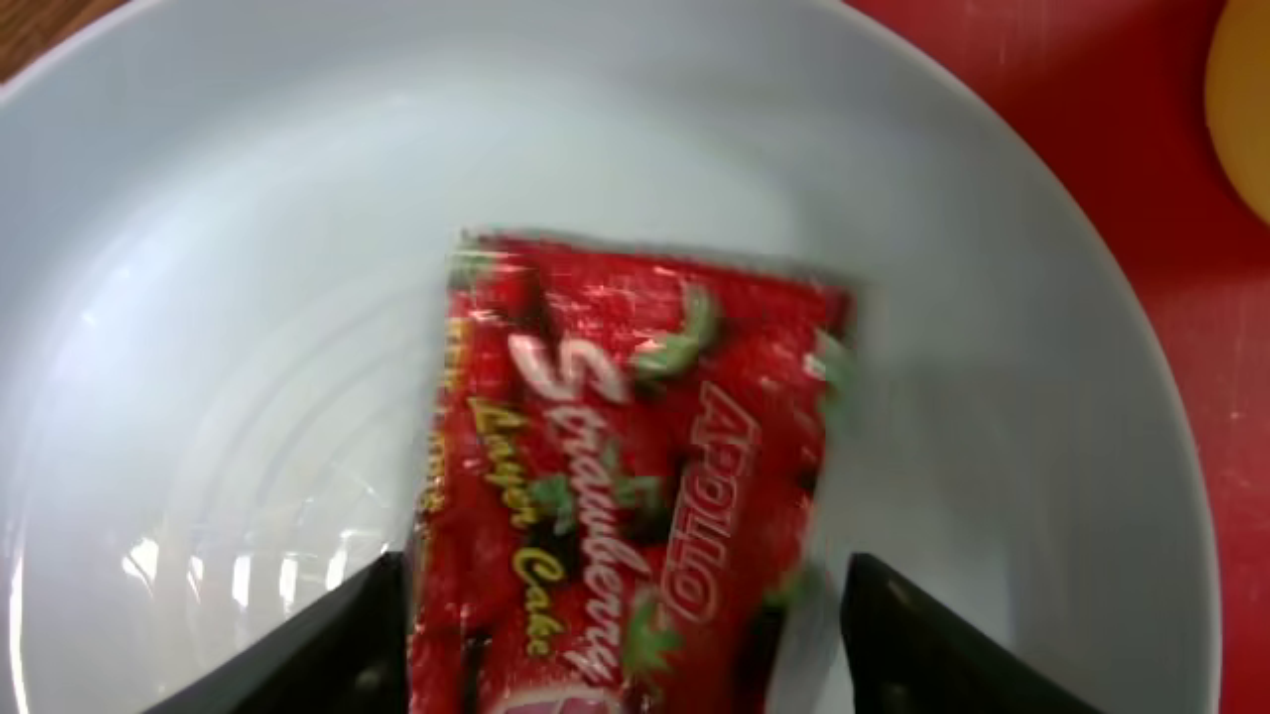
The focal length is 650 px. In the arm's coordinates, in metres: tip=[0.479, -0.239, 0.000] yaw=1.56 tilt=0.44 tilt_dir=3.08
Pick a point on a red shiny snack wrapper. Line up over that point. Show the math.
Red shiny snack wrapper: at (635, 476)
Spot straight below the gripper: (630, 586)
Offset right in the image ~ 0.001 m
Offset up in the image ~ 0.017 m
Image right, in the arm's axes = (cos(yaw), sin(yaw)) = (cos(1.56), sin(1.56)) = (0.011, 1.000)
Image up, in the arm's axes = (-sin(yaw), cos(yaw)) = (-1.000, 0.011)
Move = offset right * image right + offset up * image up = 0.001 * (0.011, 1.000) + 0.017 * (-1.000, 0.011) = (-0.017, 0.001) m
Target = tip + move = (0.479, -0.239) + (-0.017, 0.001) = (0.462, -0.238) m
Distance to move = sqrt((-0.017)**2 + 0.001**2) = 0.017 m
Lined up before the move (within 0.02 m)? 0.017 < 0.02, so yes
